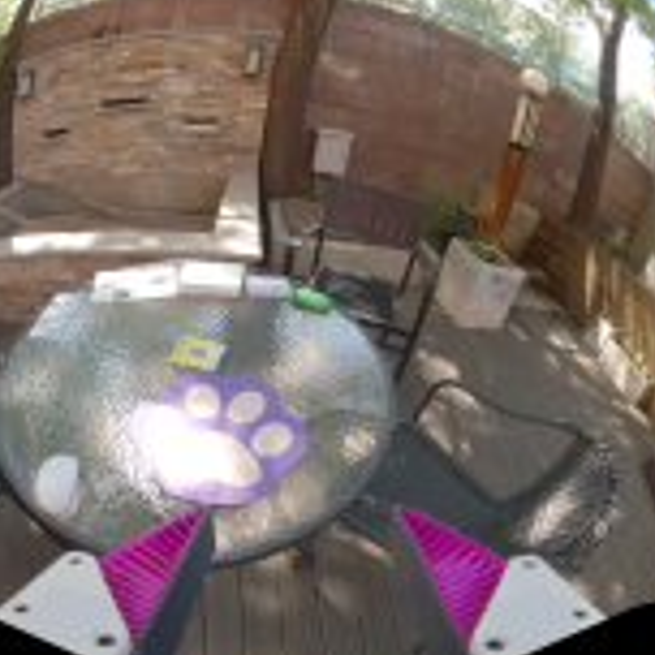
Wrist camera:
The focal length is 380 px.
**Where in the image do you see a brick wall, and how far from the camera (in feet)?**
[144, 101], 8.5ft

